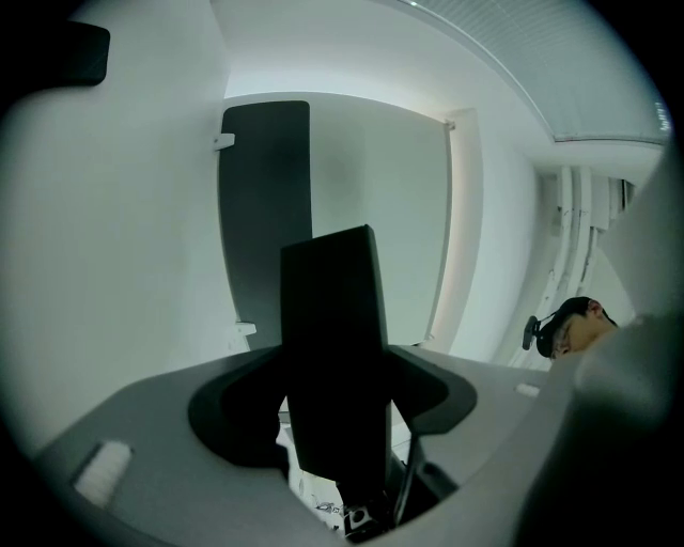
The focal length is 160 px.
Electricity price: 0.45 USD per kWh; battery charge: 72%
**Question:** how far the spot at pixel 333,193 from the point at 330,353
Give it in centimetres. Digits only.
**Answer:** 54.1

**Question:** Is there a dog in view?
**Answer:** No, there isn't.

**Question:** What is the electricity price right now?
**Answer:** The electricity price is 0.45 USD per kWh.

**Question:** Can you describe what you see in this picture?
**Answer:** A fisheye view past a dark gripper shows a white-walled space with a tall dark panel beside a pale one, and a person wearing a dark cap with a device attached at the right.

